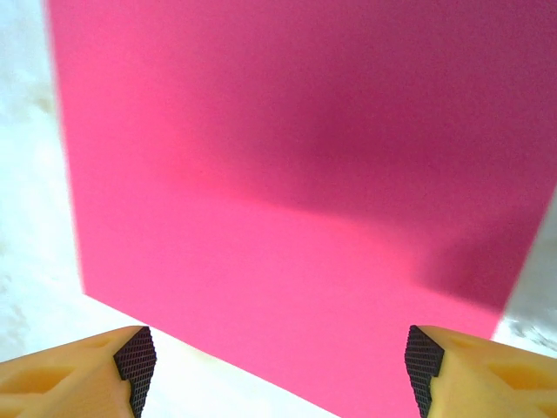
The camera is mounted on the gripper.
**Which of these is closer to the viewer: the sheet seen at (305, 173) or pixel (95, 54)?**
sheet seen at (305, 173)

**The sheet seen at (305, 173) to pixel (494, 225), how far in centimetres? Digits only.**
5.8

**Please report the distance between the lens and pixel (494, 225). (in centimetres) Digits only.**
9.5

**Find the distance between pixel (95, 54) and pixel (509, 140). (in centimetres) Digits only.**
14.9

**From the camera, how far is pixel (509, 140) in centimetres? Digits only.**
8.7

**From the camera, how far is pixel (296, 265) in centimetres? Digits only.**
12.7

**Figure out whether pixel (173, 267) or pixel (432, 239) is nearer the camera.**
pixel (432, 239)

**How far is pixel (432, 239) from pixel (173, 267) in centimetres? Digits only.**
10.9

